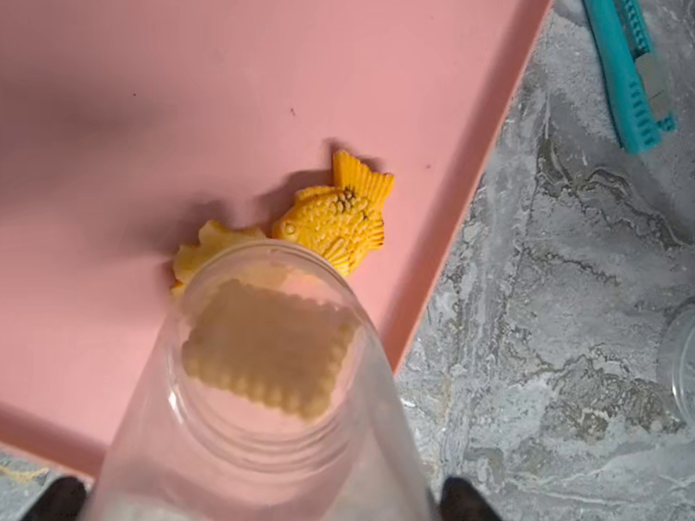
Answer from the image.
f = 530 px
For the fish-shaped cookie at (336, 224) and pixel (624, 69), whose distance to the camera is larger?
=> pixel (624, 69)
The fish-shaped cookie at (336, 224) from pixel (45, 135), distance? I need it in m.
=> 0.113 m
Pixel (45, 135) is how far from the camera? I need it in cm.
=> 16.6 cm
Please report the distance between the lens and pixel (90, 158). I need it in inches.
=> 6.8 in
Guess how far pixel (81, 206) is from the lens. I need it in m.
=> 0.173 m
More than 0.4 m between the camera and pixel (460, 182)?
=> no
